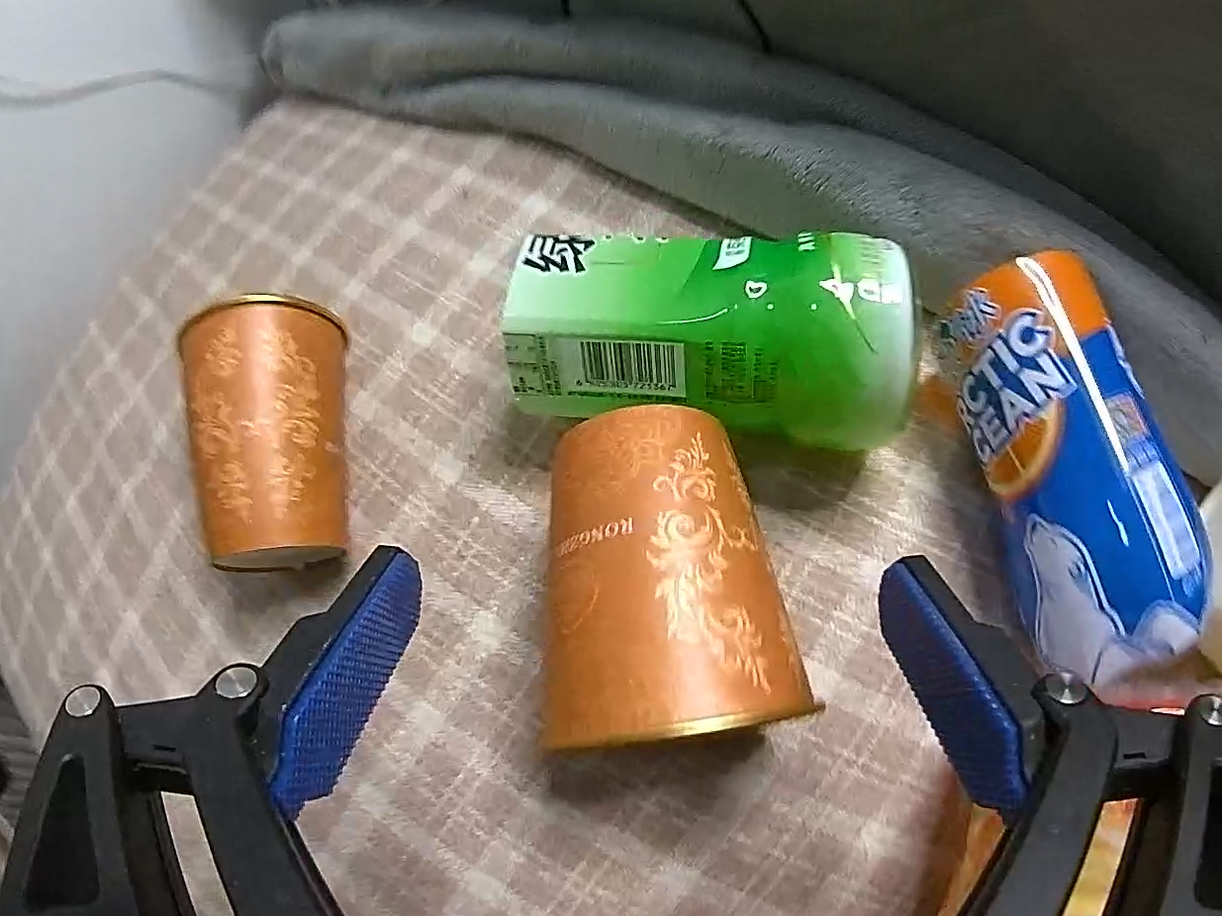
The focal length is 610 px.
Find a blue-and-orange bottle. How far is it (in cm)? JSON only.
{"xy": [1077, 479], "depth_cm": 13.5}
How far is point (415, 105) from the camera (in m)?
0.299
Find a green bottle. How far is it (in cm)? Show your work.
Pixel: (709, 350)
Edge pixels: (502, 304), (921, 350)
Size in pixels = sqrt((921 - 502)^2 + (350 - 304)^2) = 422 px
Physical size ≈ 12.1 cm
Depth = focal length * physical size / size in pixels = 610 * 12.1 / 422 = 17.5 cm
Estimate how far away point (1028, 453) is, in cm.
14.9
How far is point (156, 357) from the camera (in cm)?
26.1
